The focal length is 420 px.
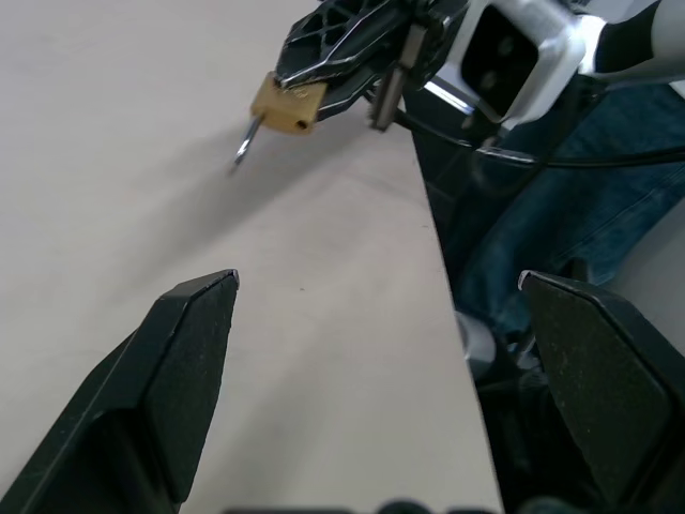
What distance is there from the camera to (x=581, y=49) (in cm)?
17.0

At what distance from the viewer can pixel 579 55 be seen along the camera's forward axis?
6.73 inches

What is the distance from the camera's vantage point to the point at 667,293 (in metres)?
0.26

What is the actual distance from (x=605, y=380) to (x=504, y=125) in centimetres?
15.2

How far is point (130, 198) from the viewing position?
0.705 feet

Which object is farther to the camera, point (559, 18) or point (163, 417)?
point (559, 18)

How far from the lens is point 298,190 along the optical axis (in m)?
0.27

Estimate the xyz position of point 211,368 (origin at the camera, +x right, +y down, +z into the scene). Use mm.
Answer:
(-26, 22, 84)

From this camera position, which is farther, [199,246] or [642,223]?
[642,223]

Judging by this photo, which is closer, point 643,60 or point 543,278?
point 543,278

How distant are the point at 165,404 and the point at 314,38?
0.13 meters

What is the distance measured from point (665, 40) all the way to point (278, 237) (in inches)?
11.20

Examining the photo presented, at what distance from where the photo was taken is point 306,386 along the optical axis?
0.20m

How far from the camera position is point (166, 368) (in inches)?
2.52

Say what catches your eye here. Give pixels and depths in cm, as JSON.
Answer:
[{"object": "padlock", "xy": [288, 103], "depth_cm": 14.4}]

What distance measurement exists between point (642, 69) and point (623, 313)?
298 mm

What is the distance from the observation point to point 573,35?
164 millimetres

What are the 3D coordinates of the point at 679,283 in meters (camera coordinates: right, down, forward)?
(0.205, 0.016, 0.254)
